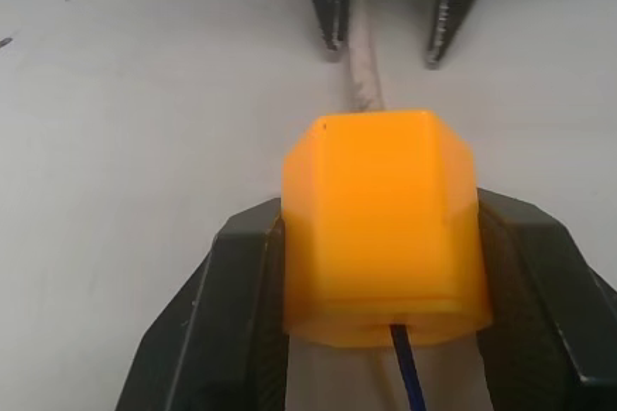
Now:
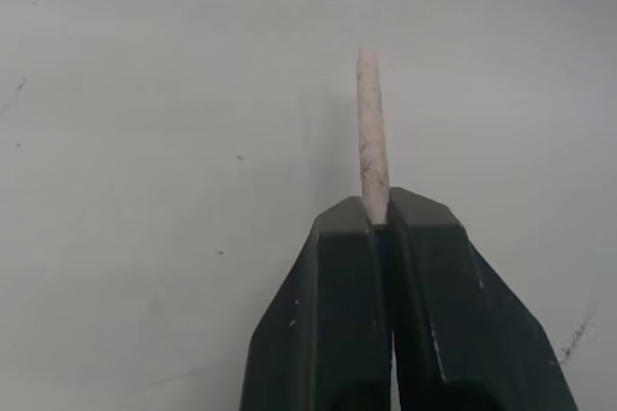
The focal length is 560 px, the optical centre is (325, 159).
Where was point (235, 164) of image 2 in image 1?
hidden
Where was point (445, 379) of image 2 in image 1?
on the gripper
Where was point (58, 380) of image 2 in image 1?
out of view
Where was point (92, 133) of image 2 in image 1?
[46, 279]
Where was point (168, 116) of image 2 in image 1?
[129, 228]
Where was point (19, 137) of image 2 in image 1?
out of view
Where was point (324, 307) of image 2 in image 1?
on the gripper
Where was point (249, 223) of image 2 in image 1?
hidden
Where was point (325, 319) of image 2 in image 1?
on the gripper
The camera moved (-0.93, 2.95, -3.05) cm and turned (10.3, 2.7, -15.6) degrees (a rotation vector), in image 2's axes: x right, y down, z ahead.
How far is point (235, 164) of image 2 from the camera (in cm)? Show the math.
Same point in image 1: hidden, so can't triangulate
Depth by eye: about 12.3 cm
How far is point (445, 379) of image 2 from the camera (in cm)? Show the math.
Same point in image 1: it moves with the camera, so can't triangulate
Depth by eye: about 5.8 cm
